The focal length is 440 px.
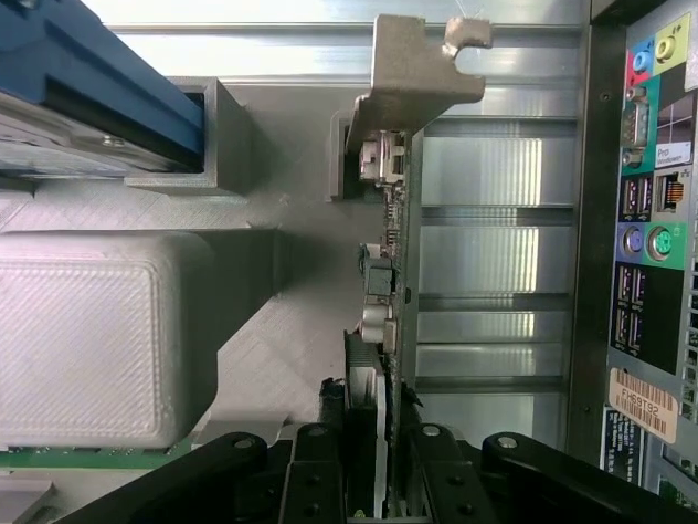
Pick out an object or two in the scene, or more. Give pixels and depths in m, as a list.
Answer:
- gpu (400, 272): 0.122 m

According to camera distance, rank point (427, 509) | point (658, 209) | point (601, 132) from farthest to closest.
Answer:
1. point (601, 132)
2. point (658, 209)
3. point (427, 509)

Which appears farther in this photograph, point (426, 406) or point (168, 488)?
point (426, 406)

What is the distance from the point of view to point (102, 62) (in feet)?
0.30

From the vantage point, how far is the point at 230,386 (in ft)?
0.65

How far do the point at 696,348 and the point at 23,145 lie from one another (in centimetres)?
20.7

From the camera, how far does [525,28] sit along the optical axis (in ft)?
0.63

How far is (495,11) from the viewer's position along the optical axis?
0.19 m

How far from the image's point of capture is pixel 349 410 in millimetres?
123

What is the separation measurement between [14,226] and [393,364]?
0.584 feet

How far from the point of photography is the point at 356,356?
13.9 centimetres

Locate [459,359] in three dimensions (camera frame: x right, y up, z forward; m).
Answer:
(0.052, -0.046, 0.203)

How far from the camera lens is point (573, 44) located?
0.628 ft

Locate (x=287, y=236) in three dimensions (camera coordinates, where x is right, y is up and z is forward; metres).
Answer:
(-0.027, 0.011, 0.192)

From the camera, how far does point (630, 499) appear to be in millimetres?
80

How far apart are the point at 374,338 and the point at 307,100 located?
10.9 cm

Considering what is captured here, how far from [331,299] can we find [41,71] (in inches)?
5.43

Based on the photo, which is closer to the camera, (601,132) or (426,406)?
(601,132)
